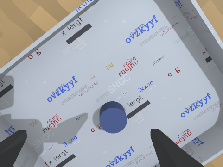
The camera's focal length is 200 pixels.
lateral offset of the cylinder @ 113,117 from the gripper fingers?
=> right by 1 inch
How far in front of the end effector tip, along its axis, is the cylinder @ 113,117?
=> 4 inches
